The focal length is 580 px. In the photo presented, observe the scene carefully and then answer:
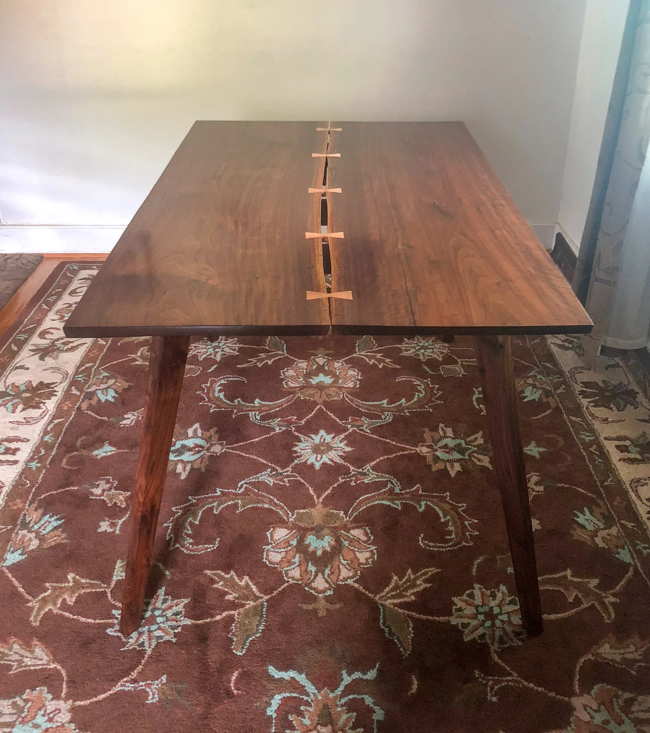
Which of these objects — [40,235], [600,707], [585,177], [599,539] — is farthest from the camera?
[40,235]

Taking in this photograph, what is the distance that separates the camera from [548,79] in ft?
7.25

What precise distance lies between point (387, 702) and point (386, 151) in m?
1.39

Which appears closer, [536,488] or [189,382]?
[536,488]

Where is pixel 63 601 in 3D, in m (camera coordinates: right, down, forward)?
(-0.53, 0.48, 1.18)

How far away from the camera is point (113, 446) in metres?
1.57

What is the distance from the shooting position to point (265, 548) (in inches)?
50.4

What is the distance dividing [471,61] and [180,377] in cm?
182

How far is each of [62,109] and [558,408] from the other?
2.15 meters

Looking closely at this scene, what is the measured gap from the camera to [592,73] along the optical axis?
2066mm

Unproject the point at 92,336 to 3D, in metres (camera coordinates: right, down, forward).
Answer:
(-0.35, -0.05, 0.89)

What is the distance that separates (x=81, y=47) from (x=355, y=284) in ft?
6.06

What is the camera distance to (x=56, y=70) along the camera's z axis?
7.32 feet

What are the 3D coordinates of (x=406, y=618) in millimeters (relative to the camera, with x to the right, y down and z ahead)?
(159, 491, 1139)

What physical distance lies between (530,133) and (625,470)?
57.6 inches

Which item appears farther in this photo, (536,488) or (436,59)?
(436,59)

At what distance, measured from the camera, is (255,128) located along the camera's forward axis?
1.91 metres

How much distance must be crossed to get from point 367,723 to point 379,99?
2.08m

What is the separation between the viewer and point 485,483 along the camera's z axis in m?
1.43

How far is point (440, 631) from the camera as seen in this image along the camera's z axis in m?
1.11

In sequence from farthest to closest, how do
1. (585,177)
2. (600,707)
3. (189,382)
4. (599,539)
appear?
(585,177) > (189,382) > (599,539) > (600,707)

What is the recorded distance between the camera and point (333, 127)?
76.0 inches

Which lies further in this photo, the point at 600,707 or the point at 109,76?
the point at 109,76
